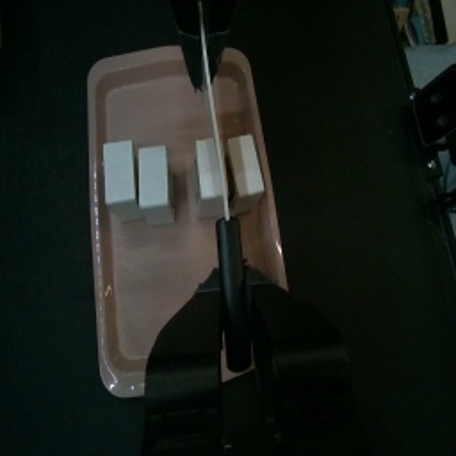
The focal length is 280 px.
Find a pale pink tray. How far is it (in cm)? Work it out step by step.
Pixel: (143, 273)
Opposite edges: (91, 225), (196, 219)
Apparent size = √((196 − 91)² + (225 − 219)²) = 105 px
Actual size ≈ 8.0 cm
Depth = focal length × actual size / apparent size = 280 × 8.0 / 105 = 21.3 cm
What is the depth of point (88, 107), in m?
0.23
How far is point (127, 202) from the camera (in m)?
0.19
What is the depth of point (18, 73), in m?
0.24
